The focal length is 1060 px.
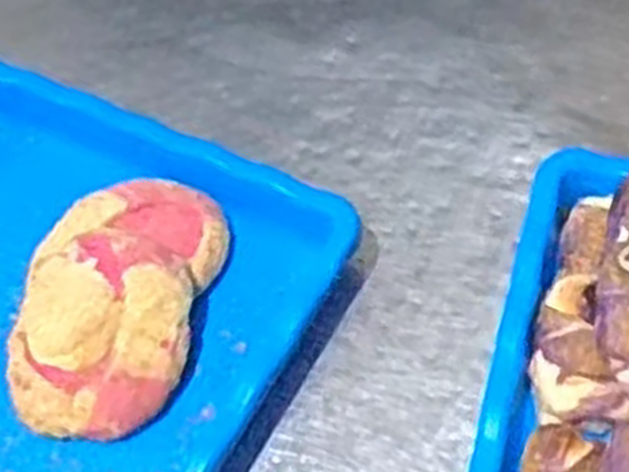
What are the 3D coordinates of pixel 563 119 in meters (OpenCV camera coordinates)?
(0.138, -0.065, 0.578)

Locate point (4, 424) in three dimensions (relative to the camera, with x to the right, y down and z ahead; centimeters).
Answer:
(-14.7, 9.0, 51.9)

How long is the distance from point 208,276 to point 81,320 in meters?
0.067

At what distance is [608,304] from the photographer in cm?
45.2

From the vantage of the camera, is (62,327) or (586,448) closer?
(586,448)

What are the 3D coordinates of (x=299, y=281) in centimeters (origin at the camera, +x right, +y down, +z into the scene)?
(-0.7, 2.2, 52.1)

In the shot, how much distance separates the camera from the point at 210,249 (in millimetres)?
545

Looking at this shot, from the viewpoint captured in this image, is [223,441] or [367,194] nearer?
[223,441]

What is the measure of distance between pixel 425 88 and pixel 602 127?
10.5 centimetres

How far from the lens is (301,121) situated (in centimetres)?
61.4

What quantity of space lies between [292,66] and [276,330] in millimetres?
191

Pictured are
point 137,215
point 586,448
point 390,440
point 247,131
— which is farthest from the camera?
point 247,131

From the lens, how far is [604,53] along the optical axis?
0.596 metres

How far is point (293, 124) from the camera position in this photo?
61.3 cm

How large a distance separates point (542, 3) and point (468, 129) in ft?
0.338

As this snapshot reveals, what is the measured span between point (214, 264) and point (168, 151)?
72mm

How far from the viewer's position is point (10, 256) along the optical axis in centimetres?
57.9

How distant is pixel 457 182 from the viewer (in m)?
0.575

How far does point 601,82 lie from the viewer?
1.919 feet

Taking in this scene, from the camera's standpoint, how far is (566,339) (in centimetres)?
46.5

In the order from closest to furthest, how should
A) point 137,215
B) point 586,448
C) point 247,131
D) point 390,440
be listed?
point 586,448 < point 390,440 < point 137,215 < point 247,131

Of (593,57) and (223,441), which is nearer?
(223,441)

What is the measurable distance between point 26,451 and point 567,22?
0.379 metres
